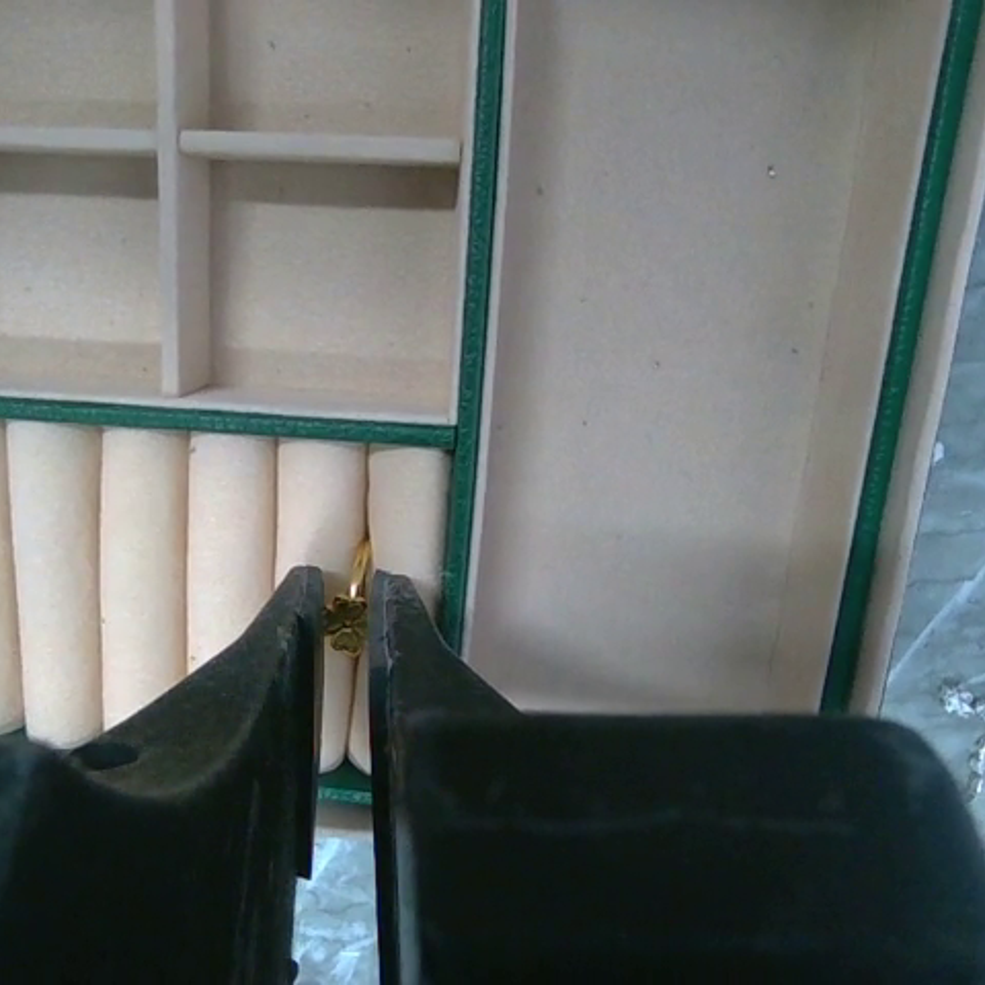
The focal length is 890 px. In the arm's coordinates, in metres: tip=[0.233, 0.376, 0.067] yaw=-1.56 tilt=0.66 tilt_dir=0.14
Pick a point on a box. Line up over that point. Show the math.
Box: pixel (544, 237)
Going straight down, the gripper lands at: (369, 566)
Error right in the image: about 0.030 m
Error up in the image: about 0.060 m
Image right, in the arm's axes = (cos(yaw), sin(yaw)) = (cos(-1.56), sin(-1.56)) = (0.011, -1.000)
Image up, in the arm's axes = (-sin(yaw), cos(yaw)) = (1.000, 0.011)
Move = error right * image right + error up * image up = 0.030 * (0.011, -1.000) + 0.060 * (1.000, 0.011) = (0.060, -0.029) m
New position = tip + move = (0.233, 0.376) + (0.060, -0.029) = (0.293, 0.347) m
Length of the move = sqrt(0.060^2 + (-0.029)^2) = 0.067 m
Lined up to begin with (within 0.02 m)? 0.067 >= 0.02, so no
